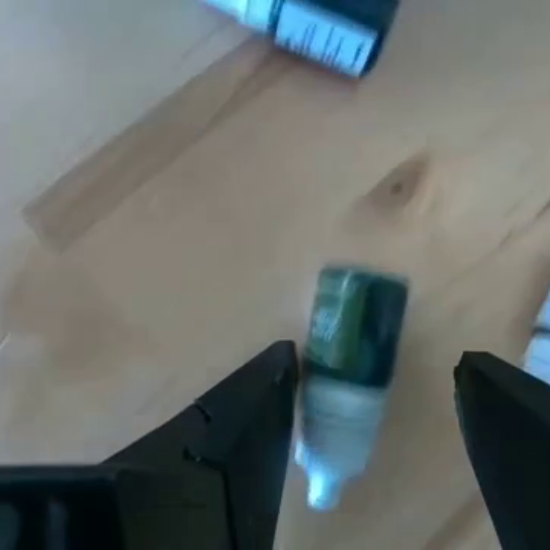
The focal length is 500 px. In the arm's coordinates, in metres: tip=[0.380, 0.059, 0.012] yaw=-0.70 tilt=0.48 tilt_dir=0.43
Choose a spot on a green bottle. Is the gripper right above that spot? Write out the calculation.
Green bottle: at (349, 355)
Where the gripper would land: (378, 366)
Gap right in the image: about -0.009 m
Gap up in the image: about 0.003 m
Image right, in the arm's axes = (cos(yaw), sin(yaw)) = (cos(-0.70), sin(-0.70)) = (0.765, -0.644)
Image up, in the arm's axes = (-sin(yaw), cos(yaw)) = (0.644, 0.765)
Move = gap right * image right + gap up * image up = -0.009 * (0.765, -0.644) + 0.003 * (0.644, 0.765) = (-0.005, 0.008) m
Goal = tip + move = (0.380, 0.059) + (-0.005, 0.008) = (0.375, 0.067) m
Length of the move = sqrt((-0.005)^2 + 0.008^2) = 0.009 m
Lined up (within 0.02 m)? 0.009 < 0.02, so yes
